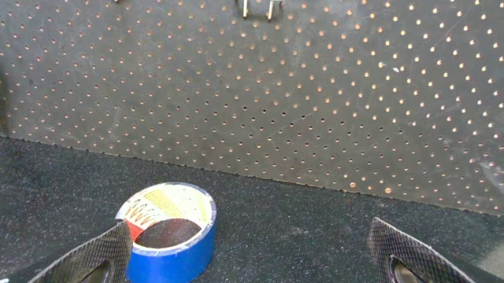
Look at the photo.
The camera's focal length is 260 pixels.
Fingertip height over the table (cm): 16
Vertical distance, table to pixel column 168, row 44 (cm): 17
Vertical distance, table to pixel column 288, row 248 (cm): 0
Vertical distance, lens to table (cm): 23
